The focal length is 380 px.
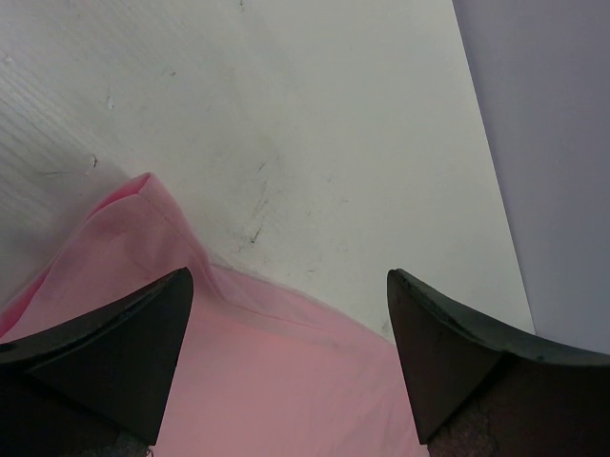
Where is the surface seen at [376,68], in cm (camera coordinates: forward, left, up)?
(27.4, -5.4, 12.1)

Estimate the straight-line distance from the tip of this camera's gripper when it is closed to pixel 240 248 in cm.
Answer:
7.7

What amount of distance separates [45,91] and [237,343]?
164 millimetres

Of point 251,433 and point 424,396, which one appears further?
point 251,433

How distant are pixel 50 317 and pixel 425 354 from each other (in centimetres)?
15.2

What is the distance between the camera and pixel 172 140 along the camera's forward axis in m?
0.18

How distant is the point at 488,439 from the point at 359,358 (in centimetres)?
27.4

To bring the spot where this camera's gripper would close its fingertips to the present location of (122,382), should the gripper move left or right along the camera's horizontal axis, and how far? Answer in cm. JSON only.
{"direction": "left", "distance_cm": 4.0}

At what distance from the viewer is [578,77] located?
0.33 m

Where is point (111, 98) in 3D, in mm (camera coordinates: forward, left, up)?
(158, 81, 57)

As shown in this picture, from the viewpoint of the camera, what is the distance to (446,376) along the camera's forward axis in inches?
3.48

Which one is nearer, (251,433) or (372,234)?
(251,433)

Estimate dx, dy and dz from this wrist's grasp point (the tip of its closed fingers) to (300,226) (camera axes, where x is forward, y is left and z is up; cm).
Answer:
(10.1, -0.3, 2.2)

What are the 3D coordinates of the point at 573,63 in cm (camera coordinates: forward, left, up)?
(32.5, -23.7, 14.9)

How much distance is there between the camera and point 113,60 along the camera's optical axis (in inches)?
6.13

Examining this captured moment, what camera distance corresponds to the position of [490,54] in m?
0.36

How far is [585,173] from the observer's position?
1.356 feet

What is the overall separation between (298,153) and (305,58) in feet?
0.19

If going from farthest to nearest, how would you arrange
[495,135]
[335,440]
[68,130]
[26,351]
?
1. [495,135]
2. [335,440]
3. [68,130]
4. [26,351]

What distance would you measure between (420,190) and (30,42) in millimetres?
303

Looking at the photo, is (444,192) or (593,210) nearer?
(444,192)

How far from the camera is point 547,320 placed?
758mm

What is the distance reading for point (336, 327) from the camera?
0.30m

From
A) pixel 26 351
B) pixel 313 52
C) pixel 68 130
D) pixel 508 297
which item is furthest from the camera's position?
pixel 508 297

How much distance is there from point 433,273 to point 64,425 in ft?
1.25

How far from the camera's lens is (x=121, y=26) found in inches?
6.11

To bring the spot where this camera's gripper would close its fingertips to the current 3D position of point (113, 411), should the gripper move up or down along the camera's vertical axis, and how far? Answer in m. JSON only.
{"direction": "down", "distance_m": 0.025}
